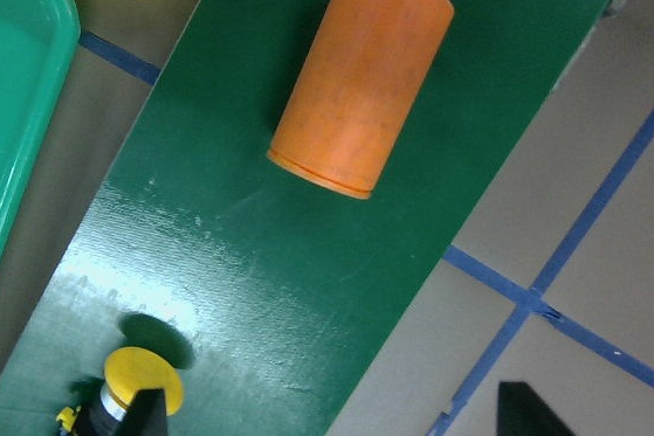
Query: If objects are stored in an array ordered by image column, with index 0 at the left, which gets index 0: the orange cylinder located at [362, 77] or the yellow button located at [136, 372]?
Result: The yellow button.
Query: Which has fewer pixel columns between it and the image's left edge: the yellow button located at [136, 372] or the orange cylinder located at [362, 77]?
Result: The yellow button.
